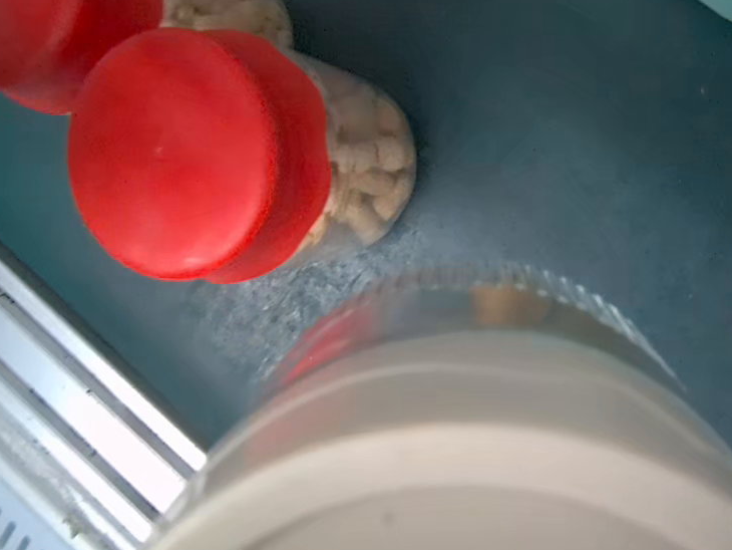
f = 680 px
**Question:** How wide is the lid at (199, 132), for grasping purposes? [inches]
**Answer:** about 2.7 in

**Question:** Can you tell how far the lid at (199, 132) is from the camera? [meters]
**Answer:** about 0.178 m

